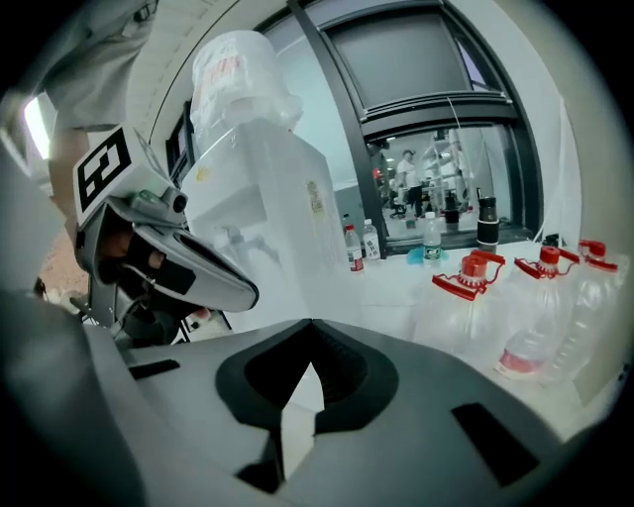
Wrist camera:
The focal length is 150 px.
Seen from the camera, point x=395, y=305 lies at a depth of 50.8 cm.
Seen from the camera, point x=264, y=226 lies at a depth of 22.2 cm.
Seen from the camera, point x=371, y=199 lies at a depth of 65.6 cm.
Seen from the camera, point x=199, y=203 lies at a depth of 25.2 cm.
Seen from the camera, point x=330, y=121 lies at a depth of 69.3 cm.
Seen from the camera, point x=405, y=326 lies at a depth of 49.7 cm.
